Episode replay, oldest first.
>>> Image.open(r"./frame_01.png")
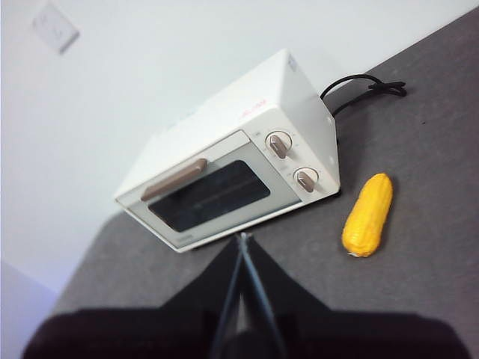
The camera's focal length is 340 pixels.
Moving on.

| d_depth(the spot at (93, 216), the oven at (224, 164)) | 68.6 cm |
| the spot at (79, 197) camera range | 115.0 cm |
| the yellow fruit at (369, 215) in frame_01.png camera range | 43.9 cm |
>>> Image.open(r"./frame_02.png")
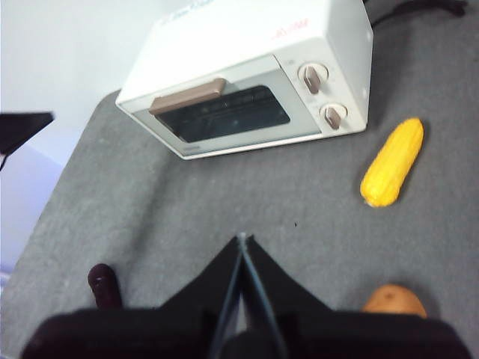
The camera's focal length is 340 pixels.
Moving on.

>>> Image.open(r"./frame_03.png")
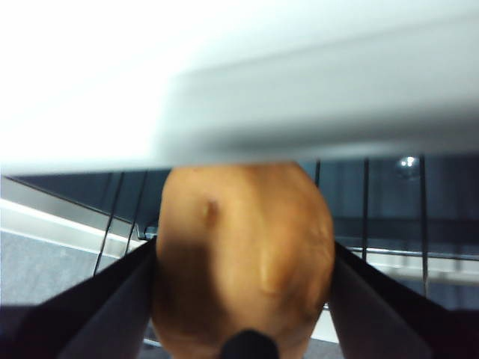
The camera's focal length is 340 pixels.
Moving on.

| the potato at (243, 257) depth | 9.0 cm |
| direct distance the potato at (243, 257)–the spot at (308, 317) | 2.7 cm |
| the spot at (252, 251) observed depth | 9.0 cm |
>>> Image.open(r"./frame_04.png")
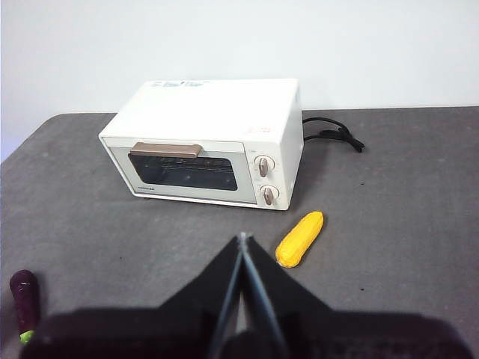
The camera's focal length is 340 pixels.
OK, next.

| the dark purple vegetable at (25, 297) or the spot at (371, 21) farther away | The spot at (371, 21) |
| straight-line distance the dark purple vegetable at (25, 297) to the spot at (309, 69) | 79.4 cm |
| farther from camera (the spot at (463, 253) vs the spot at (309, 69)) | The spot at (309, 69) |
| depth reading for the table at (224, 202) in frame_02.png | 59.5 cm |
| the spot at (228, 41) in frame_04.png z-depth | 86.2 cm |
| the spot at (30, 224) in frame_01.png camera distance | 125.4 cm |
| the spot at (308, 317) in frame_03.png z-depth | 9.7 cm |
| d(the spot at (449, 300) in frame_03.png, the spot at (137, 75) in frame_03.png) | 17.9 cm |
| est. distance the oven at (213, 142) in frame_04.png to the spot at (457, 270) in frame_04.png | 45.7 cm |
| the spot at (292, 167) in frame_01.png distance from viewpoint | 49.7 cm |
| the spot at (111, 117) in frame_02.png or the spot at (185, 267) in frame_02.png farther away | The spot at (111, 117) in frame_02.png |
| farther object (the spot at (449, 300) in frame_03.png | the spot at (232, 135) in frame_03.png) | The spot at (449, 300) in frame_03.png |
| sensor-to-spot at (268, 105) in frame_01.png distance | 44.8 cm |
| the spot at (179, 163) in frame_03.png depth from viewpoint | 7.6 cm |
